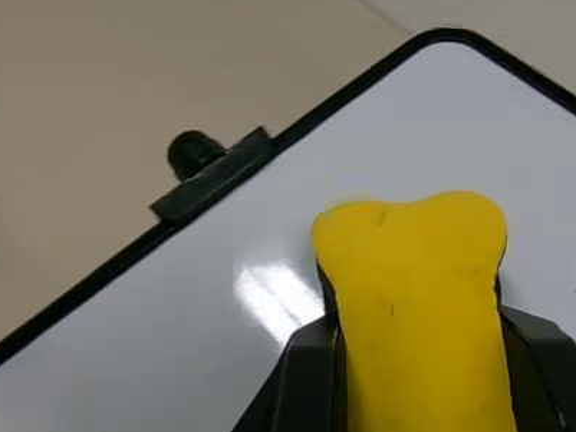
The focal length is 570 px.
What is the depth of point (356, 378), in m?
0.088
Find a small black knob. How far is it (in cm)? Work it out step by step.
Pixel: (193, 151)
Edges: (171, 166), (211, 138)
Span in the image = √((211 - 171)² + (166 - 138)²) = 49 px
Real span ≈ 1.2 cm
Distance = focal length · real span / span in the image = 570 · 1.2 / 49 = 14.0 cm
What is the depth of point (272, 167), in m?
0.132
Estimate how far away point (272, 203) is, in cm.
12.7
